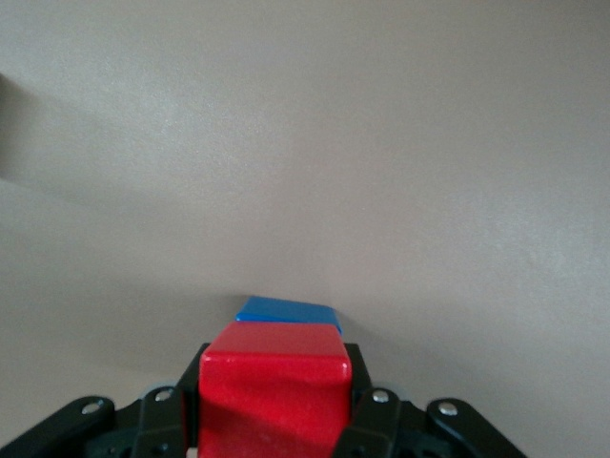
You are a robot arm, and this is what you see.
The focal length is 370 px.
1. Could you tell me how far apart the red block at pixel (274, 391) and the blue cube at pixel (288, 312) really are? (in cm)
7.4 centimeters
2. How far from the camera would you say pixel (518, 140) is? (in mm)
218 millimeters
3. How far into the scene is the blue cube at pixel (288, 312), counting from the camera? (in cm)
19.5 centimeters
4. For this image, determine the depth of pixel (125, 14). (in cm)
21.1 centimeters
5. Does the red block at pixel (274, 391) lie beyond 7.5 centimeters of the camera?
yes
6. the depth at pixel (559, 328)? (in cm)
22.1 centimeters
